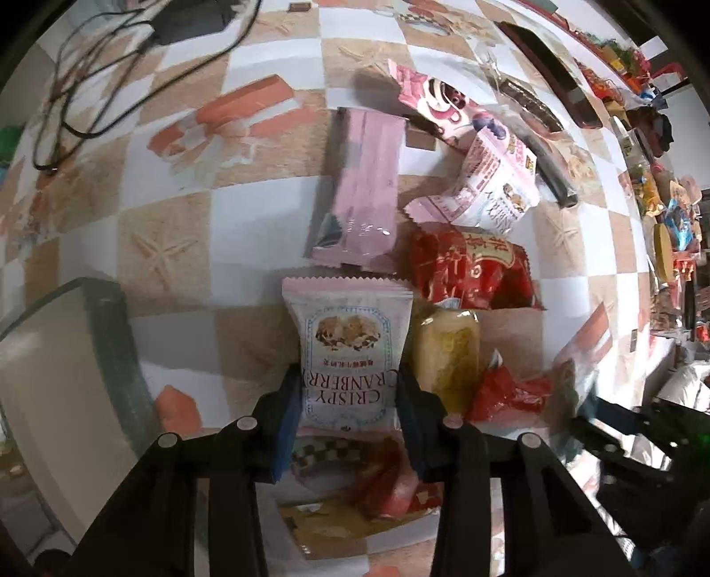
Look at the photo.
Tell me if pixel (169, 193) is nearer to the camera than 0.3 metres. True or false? True.
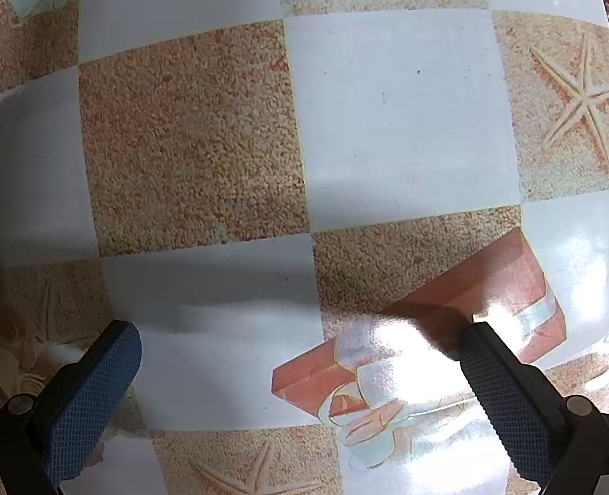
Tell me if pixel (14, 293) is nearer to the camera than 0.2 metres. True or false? True.
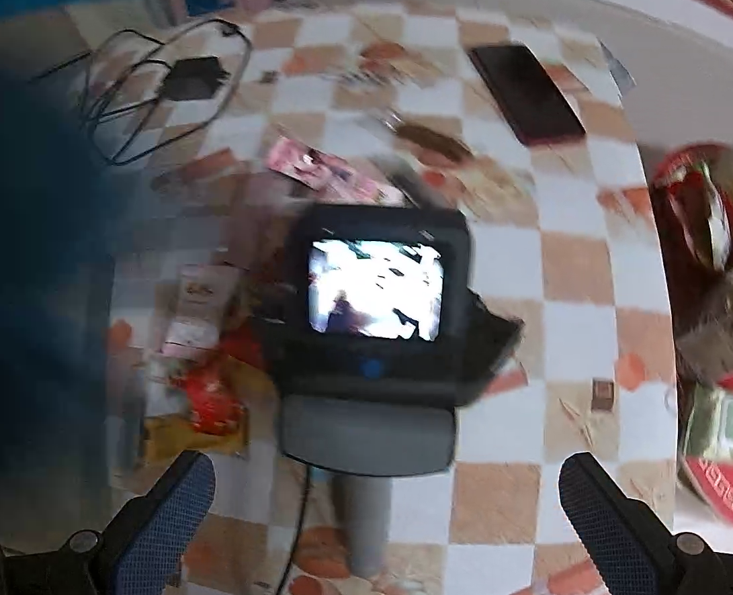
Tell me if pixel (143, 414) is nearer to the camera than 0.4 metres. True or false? True.
